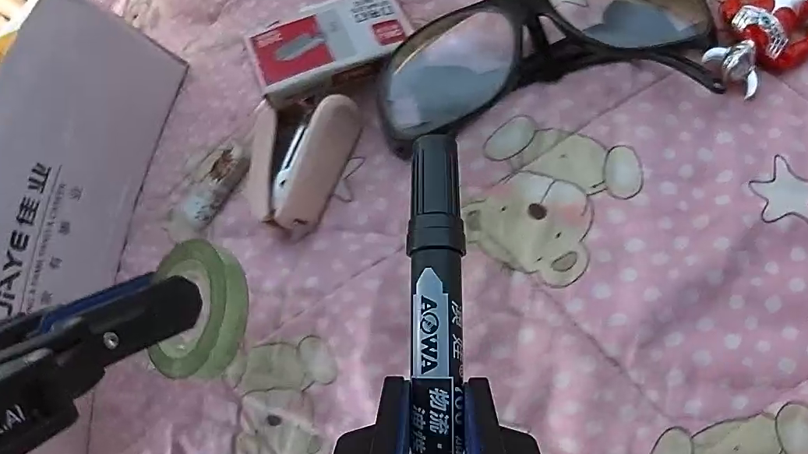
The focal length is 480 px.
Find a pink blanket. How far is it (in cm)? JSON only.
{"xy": [785, 311], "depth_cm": 12.1}
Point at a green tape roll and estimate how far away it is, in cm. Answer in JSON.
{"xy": [204, 350], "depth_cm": 14.0}
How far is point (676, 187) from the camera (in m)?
0.145
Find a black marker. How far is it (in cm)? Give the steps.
Position in the image: (434, 238)
Opposite edges: (411, 378), (461, 378)
Span in pixels = 461 - 411 = 50 px
Real span: about 1.2 cm
Distance = focal length * real span / span in pixels = 480 * 1.2 / 50 = 11.5 cm
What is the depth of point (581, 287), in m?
0.150
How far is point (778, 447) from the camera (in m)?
0.112
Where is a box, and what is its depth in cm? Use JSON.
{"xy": [339, 41], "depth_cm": 18.4}
